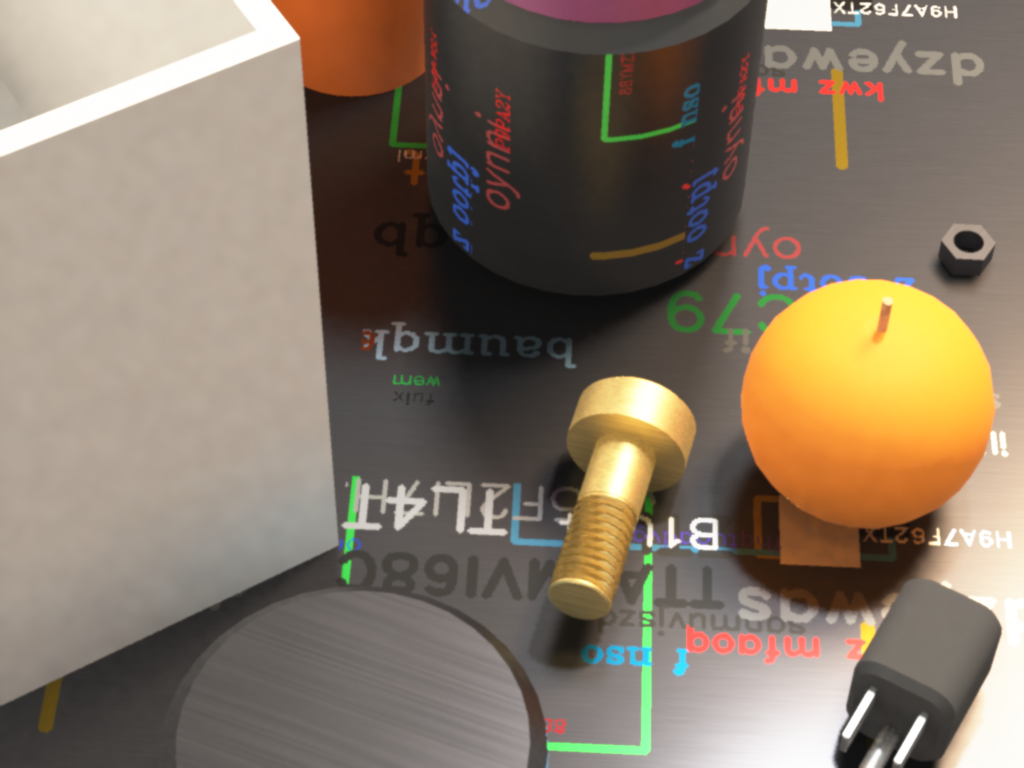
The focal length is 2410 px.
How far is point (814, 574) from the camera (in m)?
0.596
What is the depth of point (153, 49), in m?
0.541
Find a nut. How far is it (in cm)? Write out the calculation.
Pixel: (968, 240)
Opposite edges: (940, 247), (993, 252)
Size in pixels = √((993 - 940)² + (252 - 247)²) = 53 px
True size ≈ 1.4 cm
Distance = focal length × true size / size in pixels = 2410 × 1.4 / 53 = 63.7 cm
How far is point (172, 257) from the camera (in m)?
0.492
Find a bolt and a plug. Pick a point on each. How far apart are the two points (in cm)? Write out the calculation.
Bolt: at (620, 468), depth ≈ 58.7 cm
Plug: at (920, 673), depth ≈ 54.3 cm
Difference across the image ≈ 7.9 cm
Depth difference = 58.7 - 54.3 = 4.4 cm
Distance = √(difference across the image² + depth difference²) = √(7.9² + 4.4²) = 9.0 cm
